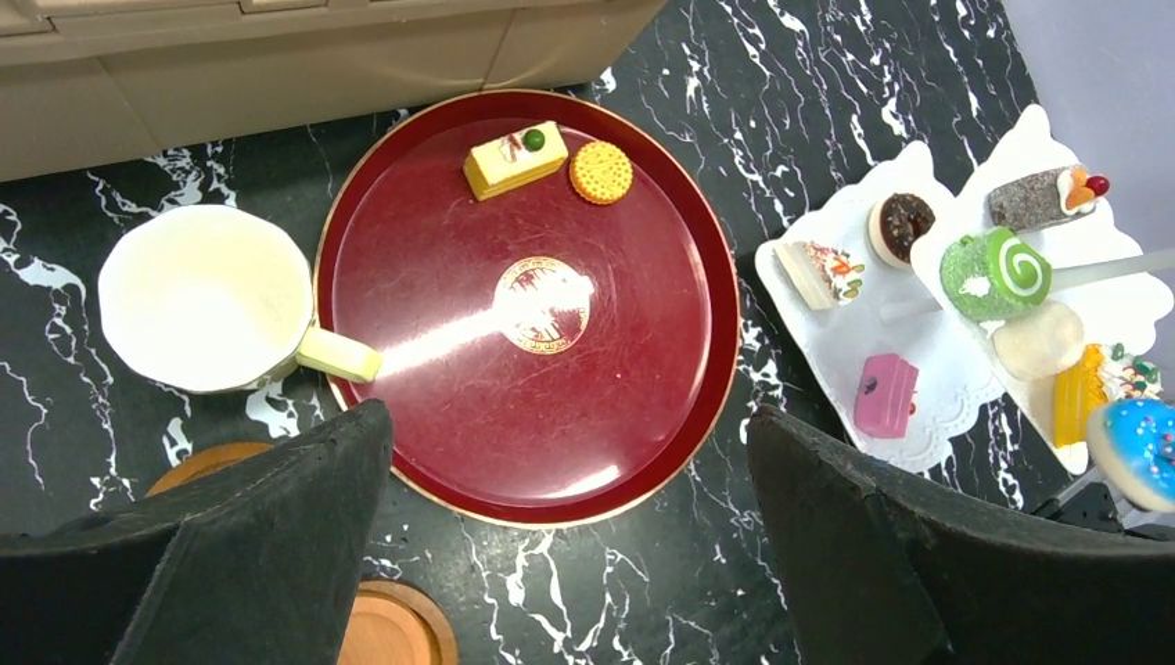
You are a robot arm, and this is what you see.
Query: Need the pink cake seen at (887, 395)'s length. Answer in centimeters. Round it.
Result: 7 cm.
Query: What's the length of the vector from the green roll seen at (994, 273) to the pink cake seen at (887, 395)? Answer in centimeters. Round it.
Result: 16 cm.
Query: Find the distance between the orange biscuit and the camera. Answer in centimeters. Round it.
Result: 45 cm.
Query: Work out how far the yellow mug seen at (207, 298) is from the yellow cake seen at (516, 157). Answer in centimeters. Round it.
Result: 21 cm.
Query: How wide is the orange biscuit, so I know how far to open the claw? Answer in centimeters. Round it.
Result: 5 cm.
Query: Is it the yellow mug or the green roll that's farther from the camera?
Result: The green roll.
